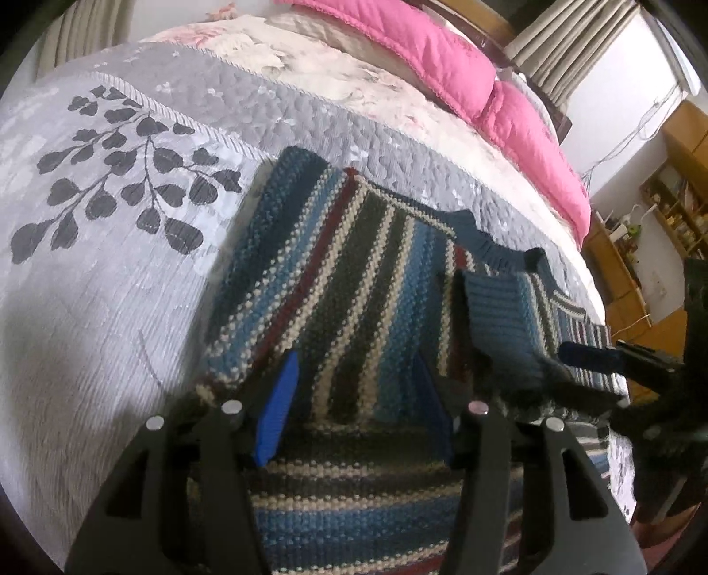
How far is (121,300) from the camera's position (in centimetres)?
9.1

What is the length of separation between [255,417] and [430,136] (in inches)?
15.80

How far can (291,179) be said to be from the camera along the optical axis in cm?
16.7

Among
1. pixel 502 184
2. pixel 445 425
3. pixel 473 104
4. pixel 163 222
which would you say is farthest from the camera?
pixel 473 104

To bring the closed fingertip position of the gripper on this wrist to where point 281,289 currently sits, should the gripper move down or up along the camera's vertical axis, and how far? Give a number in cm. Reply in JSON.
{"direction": "up", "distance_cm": 3.6}

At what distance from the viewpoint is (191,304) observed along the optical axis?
12.2cm

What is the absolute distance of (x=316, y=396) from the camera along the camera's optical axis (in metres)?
0.119

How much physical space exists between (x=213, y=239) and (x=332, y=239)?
7.2 cm

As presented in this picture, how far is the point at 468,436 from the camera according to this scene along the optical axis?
68 mm

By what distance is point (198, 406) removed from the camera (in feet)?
0.296

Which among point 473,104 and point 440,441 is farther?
point 473,104

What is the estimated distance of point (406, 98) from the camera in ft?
1.330

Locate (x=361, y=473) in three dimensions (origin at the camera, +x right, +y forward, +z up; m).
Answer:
(0.003, 0.107, -0.084)

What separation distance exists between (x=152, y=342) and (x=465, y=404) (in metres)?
0.131

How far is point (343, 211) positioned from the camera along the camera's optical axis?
7.03 inches

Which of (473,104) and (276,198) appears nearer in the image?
(276,198)

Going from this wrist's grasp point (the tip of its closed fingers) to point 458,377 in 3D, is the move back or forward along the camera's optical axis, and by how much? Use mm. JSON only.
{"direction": "forward", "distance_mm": 31}

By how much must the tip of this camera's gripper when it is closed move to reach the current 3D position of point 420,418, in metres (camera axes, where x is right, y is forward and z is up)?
(0.035, 0.003, -0.033)

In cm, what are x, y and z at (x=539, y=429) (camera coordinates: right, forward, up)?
(5.8, 6.4, -4.3)

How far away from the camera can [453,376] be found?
16.0 centimetres

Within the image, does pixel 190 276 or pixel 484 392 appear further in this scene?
pixel 484 392

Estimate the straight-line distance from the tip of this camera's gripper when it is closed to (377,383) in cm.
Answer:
1.7

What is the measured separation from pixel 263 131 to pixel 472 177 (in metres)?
0.289

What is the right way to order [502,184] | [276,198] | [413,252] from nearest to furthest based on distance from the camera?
[276,198], [413,252], [502,184]

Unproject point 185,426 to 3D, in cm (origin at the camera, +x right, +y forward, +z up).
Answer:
(-5.9, 7.3, -4.6)

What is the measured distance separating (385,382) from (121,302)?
136 mm

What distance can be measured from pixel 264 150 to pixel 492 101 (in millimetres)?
766
